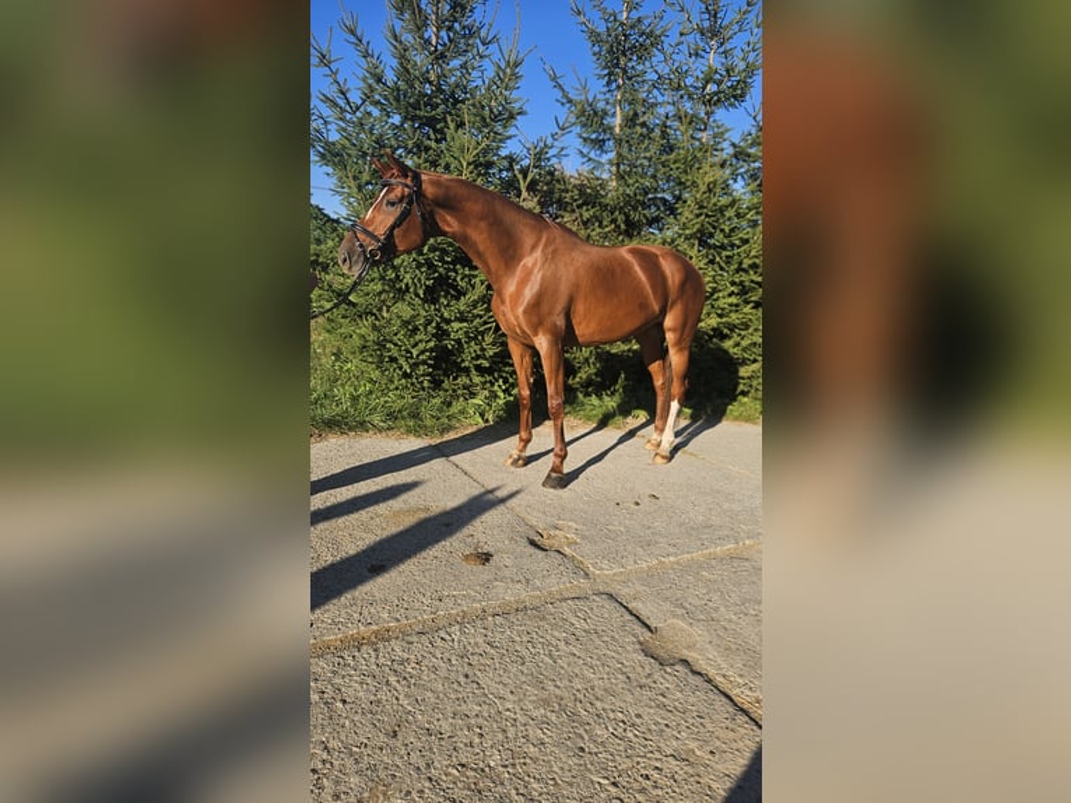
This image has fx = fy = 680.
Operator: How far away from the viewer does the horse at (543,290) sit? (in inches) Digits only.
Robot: 170.9
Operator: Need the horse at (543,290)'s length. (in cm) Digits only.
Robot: 232.0
